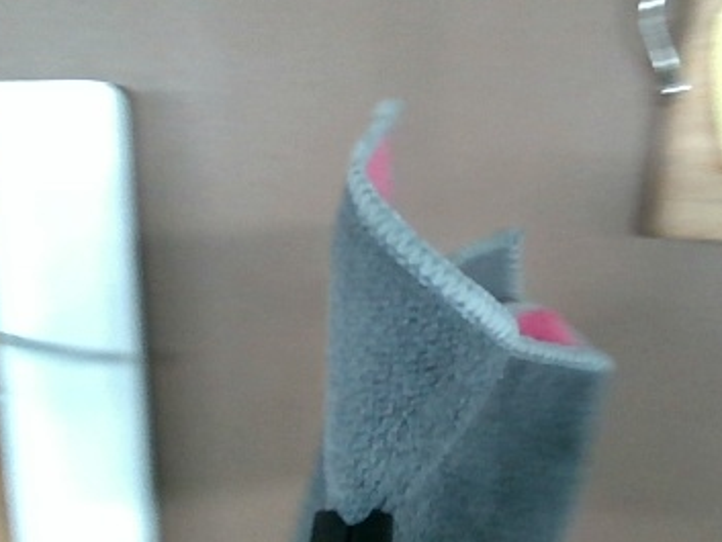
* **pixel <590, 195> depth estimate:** 37.0 cm
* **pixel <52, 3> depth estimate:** 36.9 cm
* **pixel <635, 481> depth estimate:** 38.9 cm
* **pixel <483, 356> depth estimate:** 15.8 cm
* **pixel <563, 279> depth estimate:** 37.6 cm
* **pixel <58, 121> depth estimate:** 37.1 cm
